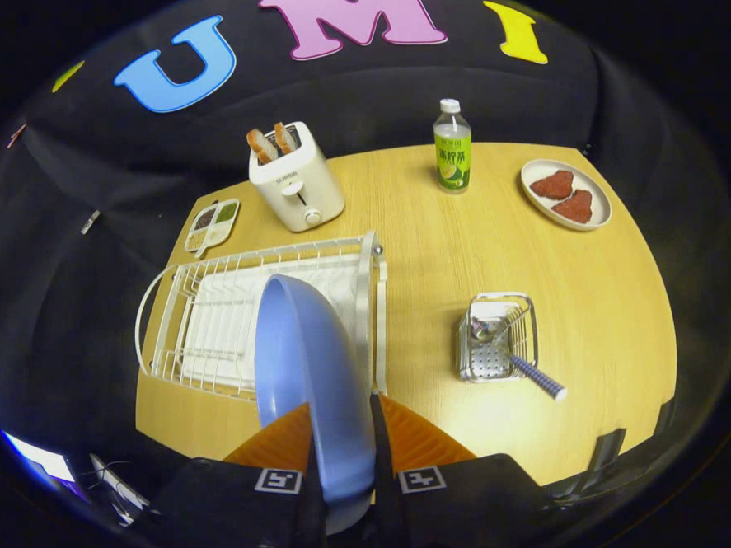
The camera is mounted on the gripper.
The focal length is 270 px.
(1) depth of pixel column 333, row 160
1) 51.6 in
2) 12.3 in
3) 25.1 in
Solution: 3
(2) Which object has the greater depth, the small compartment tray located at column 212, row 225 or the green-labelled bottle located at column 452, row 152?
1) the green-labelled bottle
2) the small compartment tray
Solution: 2
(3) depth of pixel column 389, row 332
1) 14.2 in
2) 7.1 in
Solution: 1
